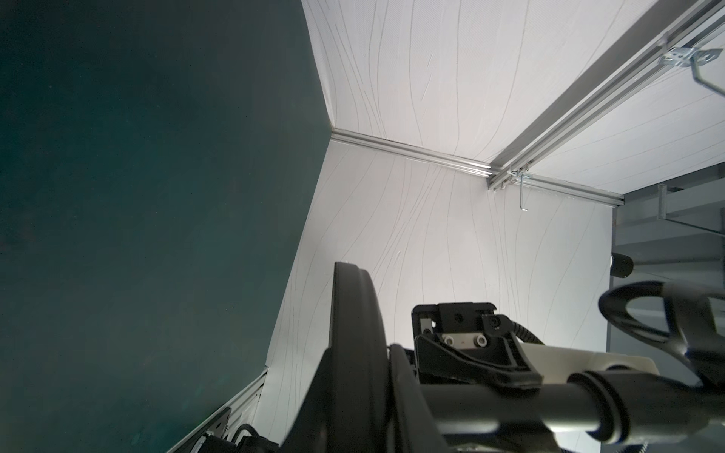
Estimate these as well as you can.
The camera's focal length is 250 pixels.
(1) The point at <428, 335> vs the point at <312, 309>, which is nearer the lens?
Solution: the point at <428, 335>
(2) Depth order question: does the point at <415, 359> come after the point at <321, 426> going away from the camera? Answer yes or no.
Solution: yes
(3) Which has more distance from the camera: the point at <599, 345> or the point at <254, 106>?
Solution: the point at <599, 345>
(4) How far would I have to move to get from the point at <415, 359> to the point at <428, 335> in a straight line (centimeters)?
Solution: ~2.0 cm
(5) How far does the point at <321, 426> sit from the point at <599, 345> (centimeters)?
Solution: ~100.8 cm
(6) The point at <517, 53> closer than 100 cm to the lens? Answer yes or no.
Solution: yes
